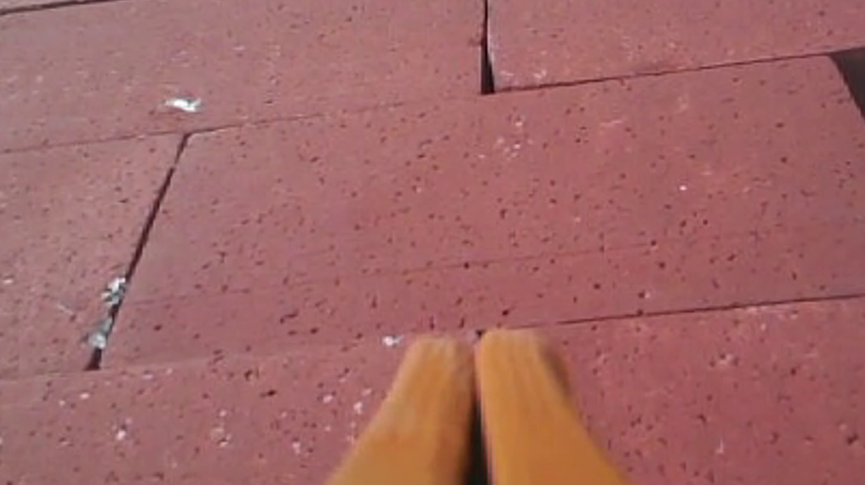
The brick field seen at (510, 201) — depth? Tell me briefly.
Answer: Maybe 0.339 meters.
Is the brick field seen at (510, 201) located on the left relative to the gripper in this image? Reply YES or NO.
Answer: NO
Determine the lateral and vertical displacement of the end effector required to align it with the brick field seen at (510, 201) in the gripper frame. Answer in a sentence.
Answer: The gripper should go 0.012 meters right and 0.067 meters down.
